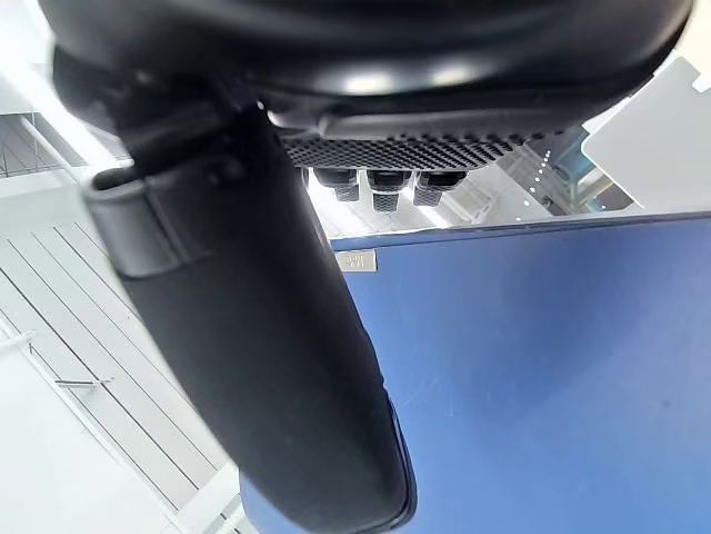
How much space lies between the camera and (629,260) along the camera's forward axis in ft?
0.358

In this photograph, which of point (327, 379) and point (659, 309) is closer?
point (327, 379)

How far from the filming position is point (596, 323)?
0.112 m

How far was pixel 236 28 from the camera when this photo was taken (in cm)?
4.1

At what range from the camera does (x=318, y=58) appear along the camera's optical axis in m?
0.046

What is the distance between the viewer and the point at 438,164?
73mm

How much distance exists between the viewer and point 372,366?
62mm

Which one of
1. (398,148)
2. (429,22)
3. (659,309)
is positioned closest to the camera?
(429,22)

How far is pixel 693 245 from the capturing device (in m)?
0.110

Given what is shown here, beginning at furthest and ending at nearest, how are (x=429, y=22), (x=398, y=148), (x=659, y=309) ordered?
(x=659, y=309)
(x=398, y=148)
(x=429, y=22)

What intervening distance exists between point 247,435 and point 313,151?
0.177 ft

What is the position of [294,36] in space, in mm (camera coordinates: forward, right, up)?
(43, -9, 30)

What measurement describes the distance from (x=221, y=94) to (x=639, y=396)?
145mm

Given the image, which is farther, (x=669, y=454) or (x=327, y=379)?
(x=669, y=454)

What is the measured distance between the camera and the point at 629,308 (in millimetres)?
109

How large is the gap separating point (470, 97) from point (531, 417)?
11.1 centimetres

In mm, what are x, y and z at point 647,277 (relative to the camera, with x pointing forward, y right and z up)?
(107, 91, -2)

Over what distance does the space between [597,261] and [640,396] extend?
0.155ft

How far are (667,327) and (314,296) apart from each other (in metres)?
0.121

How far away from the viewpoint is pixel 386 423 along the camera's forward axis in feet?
0.217

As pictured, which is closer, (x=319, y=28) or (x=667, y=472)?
(x=319, y=28)

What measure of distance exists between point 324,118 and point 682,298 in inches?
4.94

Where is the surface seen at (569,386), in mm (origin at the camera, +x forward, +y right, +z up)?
(115, 71, -40)
